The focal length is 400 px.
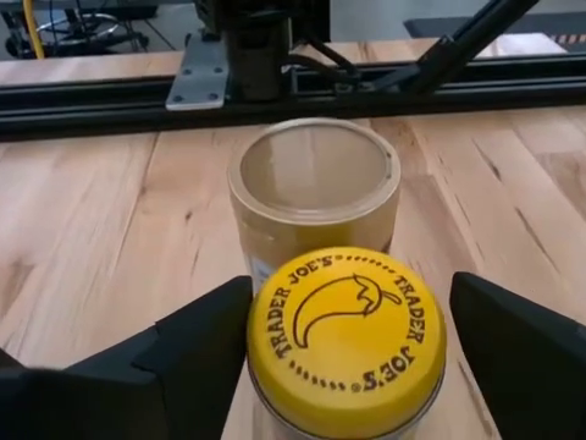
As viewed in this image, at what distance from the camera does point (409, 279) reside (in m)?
0.100

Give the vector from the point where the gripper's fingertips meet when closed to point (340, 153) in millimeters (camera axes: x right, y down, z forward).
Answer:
(-1, -44, 33)

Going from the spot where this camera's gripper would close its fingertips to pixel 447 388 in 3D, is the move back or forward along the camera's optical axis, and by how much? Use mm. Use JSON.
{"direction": "forward", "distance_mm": 75}

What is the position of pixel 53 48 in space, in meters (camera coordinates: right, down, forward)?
(-1.317, -0.944, 2.266)

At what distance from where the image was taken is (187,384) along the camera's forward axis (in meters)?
0.067

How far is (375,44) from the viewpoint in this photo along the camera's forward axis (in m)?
0.485

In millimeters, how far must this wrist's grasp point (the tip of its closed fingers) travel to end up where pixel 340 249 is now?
13

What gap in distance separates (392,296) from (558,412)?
0.136 ft

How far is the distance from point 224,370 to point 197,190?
23.3 cm

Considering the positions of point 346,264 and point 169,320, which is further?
point 346,264

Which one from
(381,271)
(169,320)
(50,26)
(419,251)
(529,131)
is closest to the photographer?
(169,320)

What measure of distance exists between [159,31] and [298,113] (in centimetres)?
243.3

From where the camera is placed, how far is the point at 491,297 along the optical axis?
8.2cm

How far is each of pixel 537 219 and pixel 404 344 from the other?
8.79 inches

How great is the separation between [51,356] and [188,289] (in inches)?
2.96

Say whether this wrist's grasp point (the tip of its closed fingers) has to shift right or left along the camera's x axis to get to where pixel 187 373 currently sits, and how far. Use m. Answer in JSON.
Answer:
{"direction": "left", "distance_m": 0.035}

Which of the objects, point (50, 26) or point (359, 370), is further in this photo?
point (50, 26)

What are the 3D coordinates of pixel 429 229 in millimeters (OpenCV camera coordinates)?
(91, 6, 258)

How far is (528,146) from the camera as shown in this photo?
0.317 m

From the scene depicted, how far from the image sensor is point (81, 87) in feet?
1.273

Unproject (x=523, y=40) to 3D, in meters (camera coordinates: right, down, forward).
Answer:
(0.283, -0.221, 0.467)

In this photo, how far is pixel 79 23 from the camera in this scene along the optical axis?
88.40 inches

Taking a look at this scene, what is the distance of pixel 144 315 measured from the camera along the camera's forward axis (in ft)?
0.742

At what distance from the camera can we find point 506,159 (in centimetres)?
30.7

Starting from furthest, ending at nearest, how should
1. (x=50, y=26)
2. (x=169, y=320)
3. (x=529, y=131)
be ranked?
(x=50, y=26)
(x=529, y=131)
(x=169, y=320)

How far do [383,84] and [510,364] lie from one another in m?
0.312

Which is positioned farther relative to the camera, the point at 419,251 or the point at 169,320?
the point at 419,251
